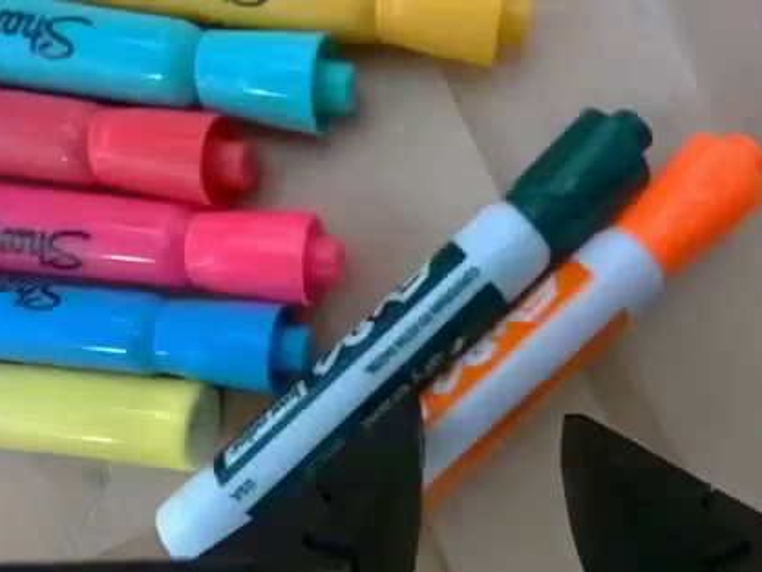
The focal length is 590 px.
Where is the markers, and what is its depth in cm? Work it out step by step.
Location: (66, 238)
Endpoints: (88, 280), (97, 194)
Apparent span = sqrt((97 - 88)**2 + (280 - 194)**2) = 86 px
True span ~ 1.6 cm
Distance = focal length * true span / apparent span = 590 * 1.6 / 86 = 11.0 cm
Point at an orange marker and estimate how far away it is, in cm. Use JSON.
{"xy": [582, 329], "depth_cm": 11.1}
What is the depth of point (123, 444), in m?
0.113
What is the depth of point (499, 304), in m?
0.111
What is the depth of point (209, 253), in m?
0.112
